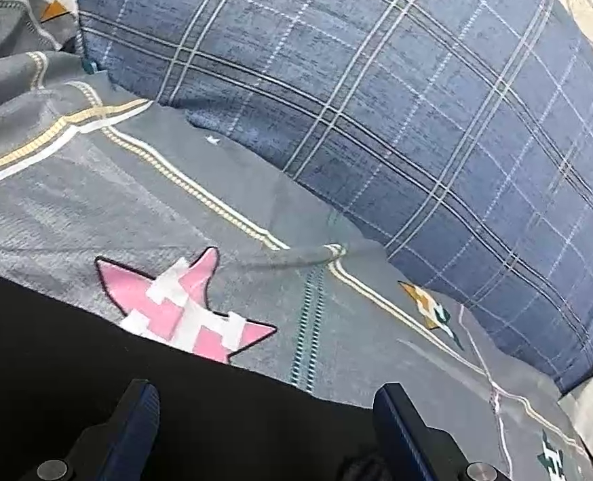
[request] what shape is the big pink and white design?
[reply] a star
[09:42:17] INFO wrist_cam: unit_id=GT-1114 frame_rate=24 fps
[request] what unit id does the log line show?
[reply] GT-1114
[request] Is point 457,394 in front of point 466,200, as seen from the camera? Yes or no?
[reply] Yes
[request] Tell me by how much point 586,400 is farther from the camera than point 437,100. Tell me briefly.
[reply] Estimated 6.4 in.
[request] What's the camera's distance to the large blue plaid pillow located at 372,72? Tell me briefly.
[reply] Somewhere near 16.2 in.
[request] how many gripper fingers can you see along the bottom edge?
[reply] two
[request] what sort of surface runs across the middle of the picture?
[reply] grey patterned fabric
